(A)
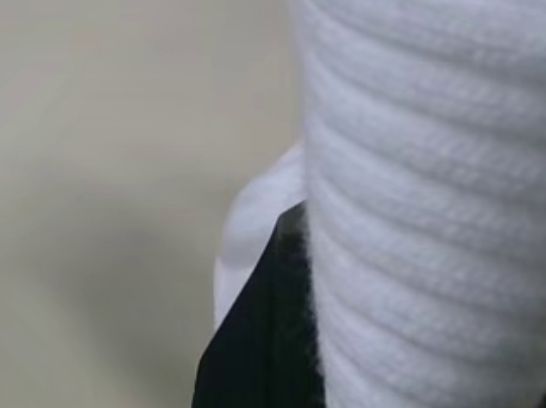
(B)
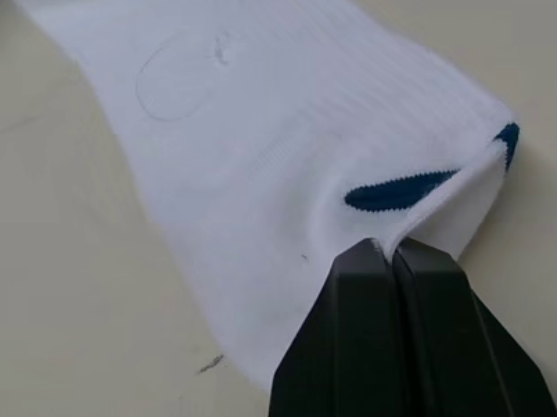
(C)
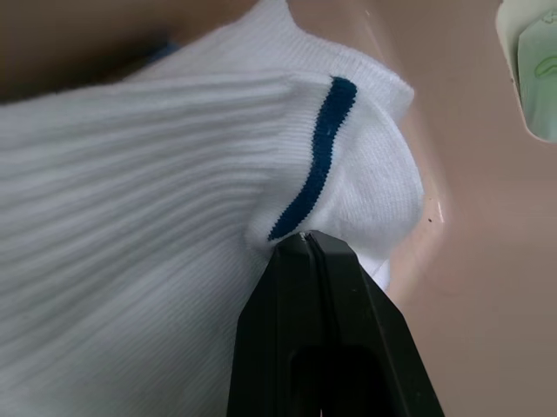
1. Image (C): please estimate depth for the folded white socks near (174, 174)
The depth at the folded white socks near (174, 174) is 2.6 inches.
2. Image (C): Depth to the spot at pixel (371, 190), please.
As far as I can tell, the spot at pixel (371, 190) is 3.9 inches from the camera.
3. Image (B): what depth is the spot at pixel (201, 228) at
The spot at pixel (201, 228) is at a depth of 5.1 inches.
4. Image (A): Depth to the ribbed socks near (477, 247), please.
The depth at the ribbed socks near (477, 247) is 2.1 inches.
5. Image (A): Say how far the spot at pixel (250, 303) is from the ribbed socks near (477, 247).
Measured point to point, the spot at pixel (250, 303) and the ribbed socks near (477, 247) are 1.0 inches apart.
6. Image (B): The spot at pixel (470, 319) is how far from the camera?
Seen from the camera, the spot at pixel (470, 319) lies at a depth of 2.6 inches.
